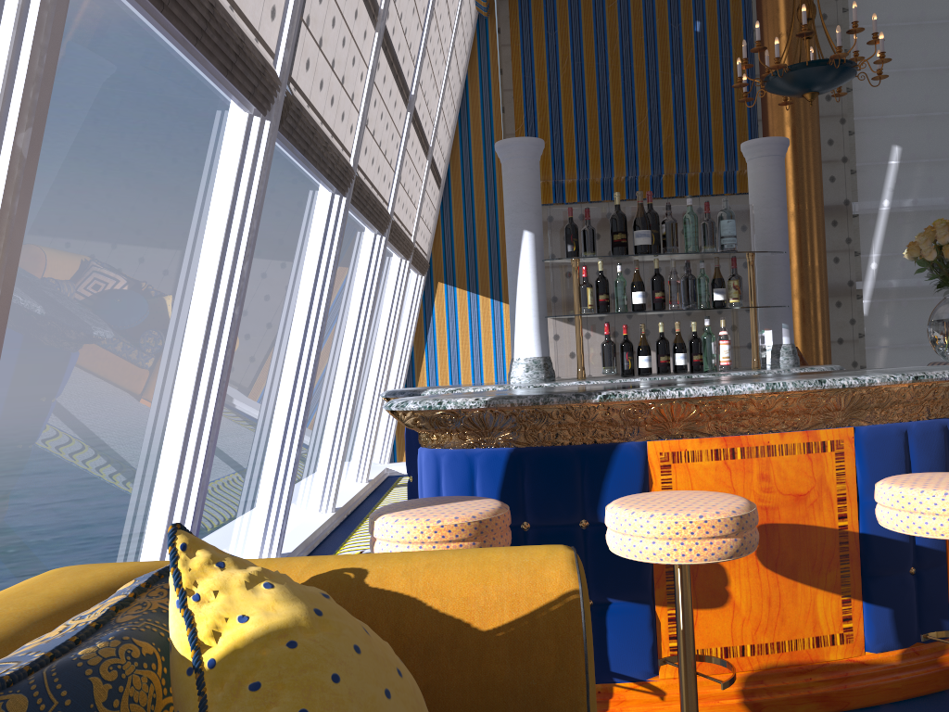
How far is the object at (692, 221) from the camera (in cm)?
384.0
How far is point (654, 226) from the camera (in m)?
3.81
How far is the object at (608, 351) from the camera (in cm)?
381.0
